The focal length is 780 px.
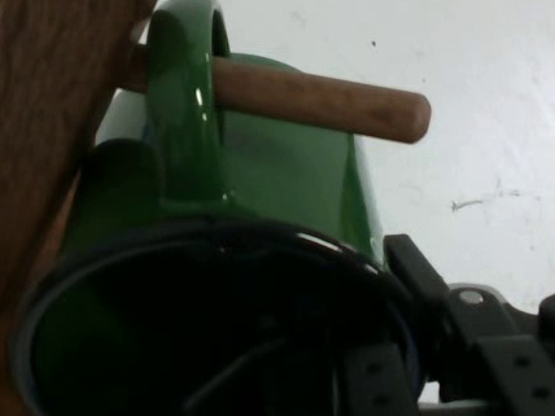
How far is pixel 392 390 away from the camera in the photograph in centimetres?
11.8

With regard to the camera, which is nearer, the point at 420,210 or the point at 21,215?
the point at 21,215

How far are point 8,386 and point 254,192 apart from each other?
0.426 feet

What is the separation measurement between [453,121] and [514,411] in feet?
1.08

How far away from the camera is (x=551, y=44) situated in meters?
0.51

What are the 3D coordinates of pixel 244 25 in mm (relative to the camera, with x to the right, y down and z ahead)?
(-16, -90, 384)

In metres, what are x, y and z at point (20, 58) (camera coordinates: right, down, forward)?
(-0.052, -0.030, 0.157)

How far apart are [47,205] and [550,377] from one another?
0.13 m

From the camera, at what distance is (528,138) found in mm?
451

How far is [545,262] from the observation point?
405mm

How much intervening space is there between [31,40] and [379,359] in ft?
0.29

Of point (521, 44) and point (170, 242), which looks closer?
point (170, 242)

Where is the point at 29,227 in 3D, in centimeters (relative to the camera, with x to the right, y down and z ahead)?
(-6.5, 0.5, 20.5)

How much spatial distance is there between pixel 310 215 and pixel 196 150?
2.7cm

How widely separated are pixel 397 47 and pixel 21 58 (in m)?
0.31

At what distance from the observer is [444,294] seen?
159mm

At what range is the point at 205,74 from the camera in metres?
0.15

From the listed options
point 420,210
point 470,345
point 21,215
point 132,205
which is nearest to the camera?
point 470,345

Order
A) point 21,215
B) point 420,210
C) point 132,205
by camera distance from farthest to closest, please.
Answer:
point 420,210
point 21,215
point 132,205

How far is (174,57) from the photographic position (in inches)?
6.17

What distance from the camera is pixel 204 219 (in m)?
0.14

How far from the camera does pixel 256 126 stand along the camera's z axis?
0.18 metres

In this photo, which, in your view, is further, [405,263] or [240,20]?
[240,20]
